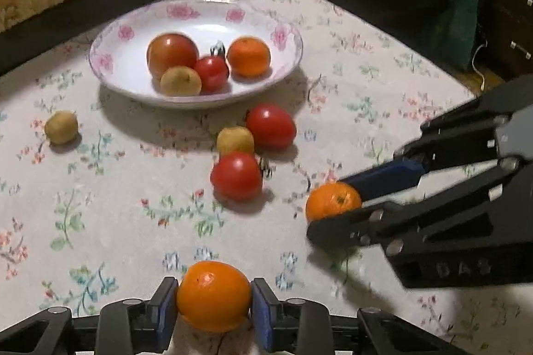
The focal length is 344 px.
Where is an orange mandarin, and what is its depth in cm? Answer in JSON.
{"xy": [213, 296], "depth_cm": 13.6}
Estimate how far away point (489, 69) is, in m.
0.896
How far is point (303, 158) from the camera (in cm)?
23.1
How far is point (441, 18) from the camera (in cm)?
81.0
